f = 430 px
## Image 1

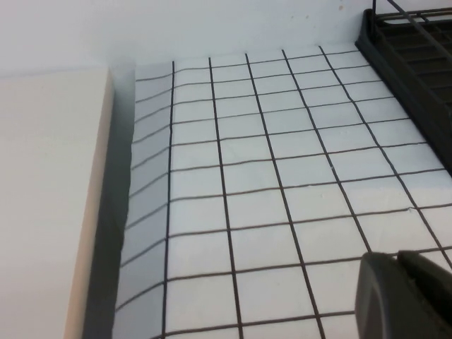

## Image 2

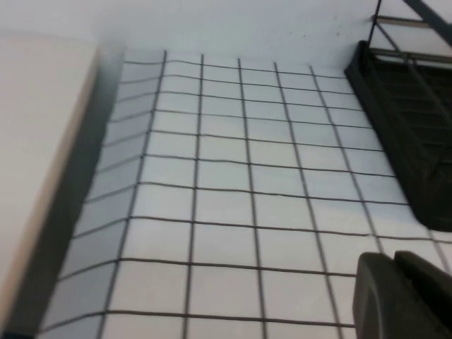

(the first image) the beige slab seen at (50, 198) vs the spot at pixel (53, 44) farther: The spot at pixel (53, 44)
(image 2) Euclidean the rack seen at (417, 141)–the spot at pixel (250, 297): 248 millimeters
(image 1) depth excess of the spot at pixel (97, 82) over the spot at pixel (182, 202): 192 millimeters
